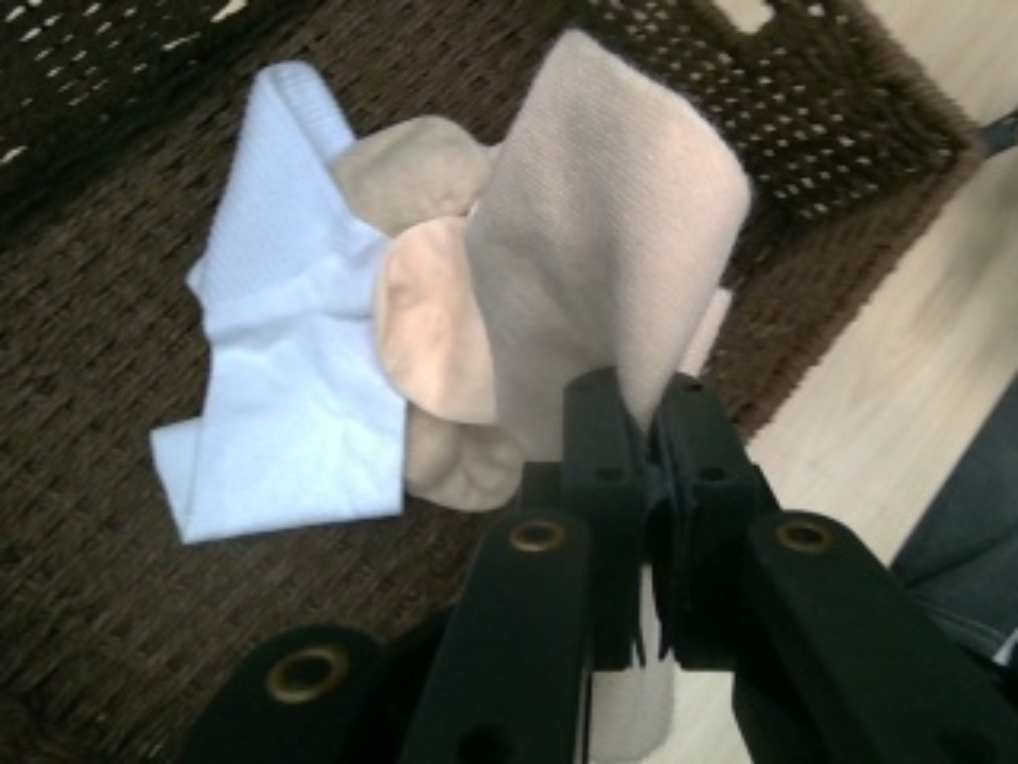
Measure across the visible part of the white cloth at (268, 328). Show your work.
Physical span ~ 15.9 cm
Edge pixels: (245, 126), (291, 528)
Span in the image = sqrt((291 - 245)**2 + (528 - 126)**2) = 405 px
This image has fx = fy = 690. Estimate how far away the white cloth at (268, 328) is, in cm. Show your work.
Distance = focal length * physical span / span in the image = 690 * 15.9 / 405 = 27.1 cm
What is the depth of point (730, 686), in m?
0.334
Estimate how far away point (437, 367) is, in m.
0.290
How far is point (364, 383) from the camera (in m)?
0.283
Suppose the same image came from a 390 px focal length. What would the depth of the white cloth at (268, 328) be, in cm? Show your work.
Distance = focal length * physical span / span in the image = 390 * 15.9 / 405 = 15.3 cm
